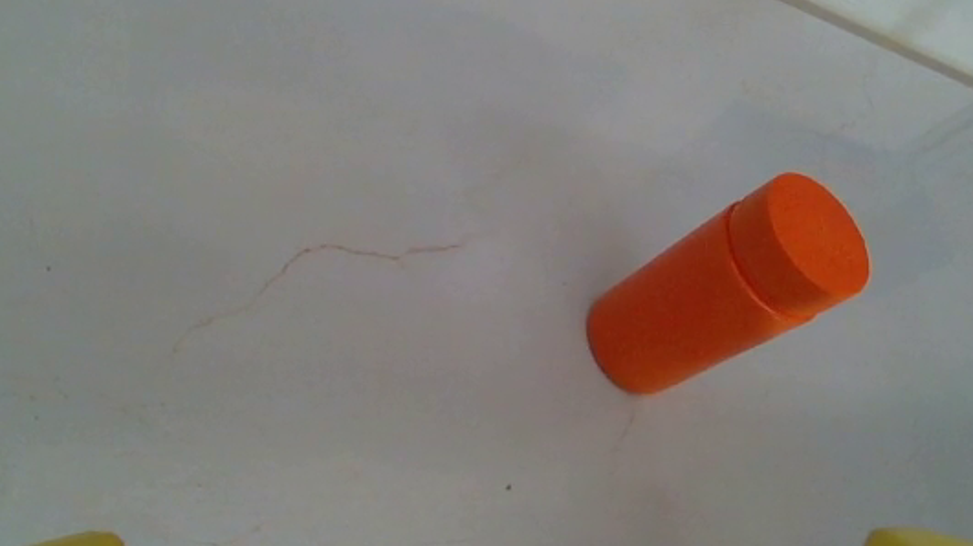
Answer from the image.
The longest side of the orange bottle is approximately 4.6 in.
To fit around the orange bottle, the fingers should spread 1.9 in.
The distance between the lens and the orange bottle is 9.5 in.
